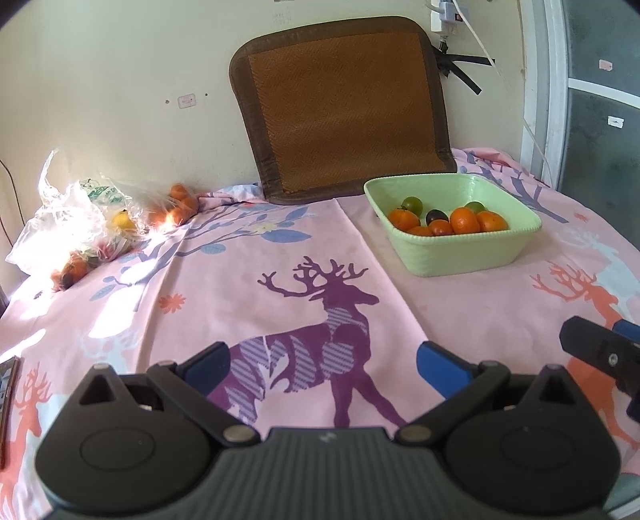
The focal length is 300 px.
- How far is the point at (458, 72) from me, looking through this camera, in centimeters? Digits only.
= 45.8
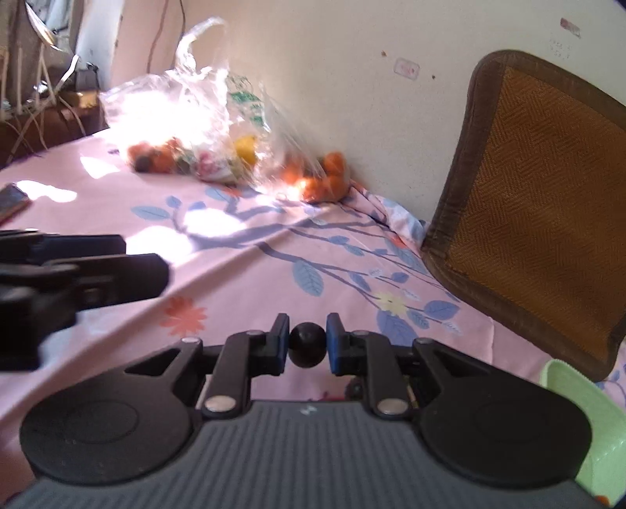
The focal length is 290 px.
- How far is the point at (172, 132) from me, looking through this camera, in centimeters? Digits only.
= 35.8
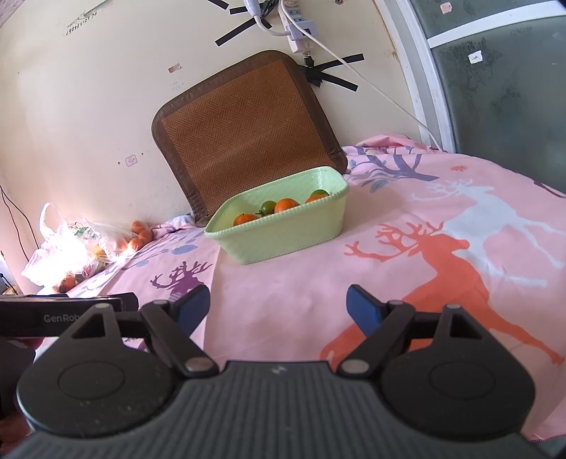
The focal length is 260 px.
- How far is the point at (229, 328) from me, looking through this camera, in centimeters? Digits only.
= 20.7
